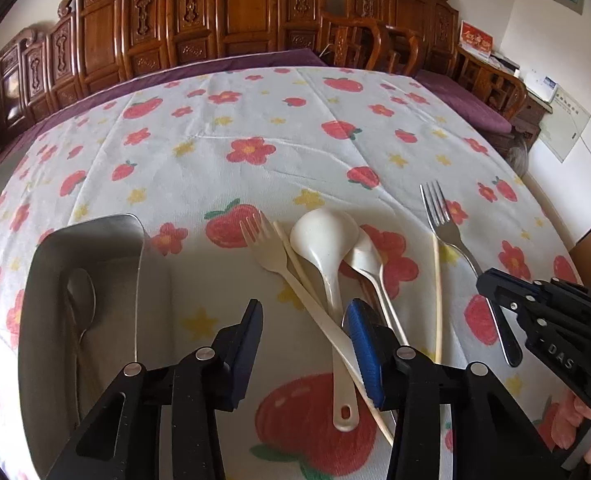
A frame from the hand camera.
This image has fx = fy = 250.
Input: How much distance separates the camera from the point at [454, 289]?
a) 10 cm b) 19 cm c) 35 cm
Output: b)
Input: Along the viewing direction, how far away is the point at [185, 55]?
a) 13 cm b) 24 cm c) 81 cm d) 44 cm
Output: c)
Input: Any idea how far the point at [487, 232] is from the point at [429, 345]?
a) 4 cm b) 16 cm c) 33 cm d) 8 cm
Output: b)
Input: Judging by depth only, is the point at [487, 232] nearer to the viewer than the point at [429, 345]?
a) Yes b) No
Output: b)
Input: what is distance between the point at [185, 55] and the point at [454, 289]
a) 1293 cm b) 590 cm c) 269 cm d) 123 cm
Output: d)
